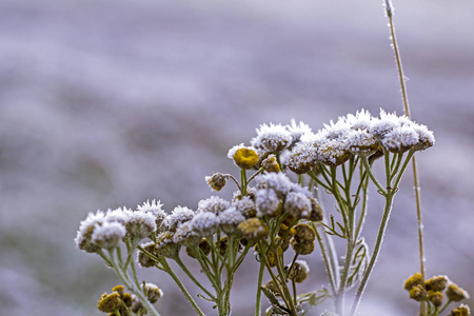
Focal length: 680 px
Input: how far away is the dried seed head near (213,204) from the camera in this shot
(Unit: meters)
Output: 0.21 meters
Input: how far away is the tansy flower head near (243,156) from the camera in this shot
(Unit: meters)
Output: 0.22 meters
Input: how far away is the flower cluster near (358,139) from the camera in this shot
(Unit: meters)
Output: 0.21 meters
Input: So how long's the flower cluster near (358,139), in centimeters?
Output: 4 centimeters
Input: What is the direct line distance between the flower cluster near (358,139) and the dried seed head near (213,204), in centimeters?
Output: 5 centimeters
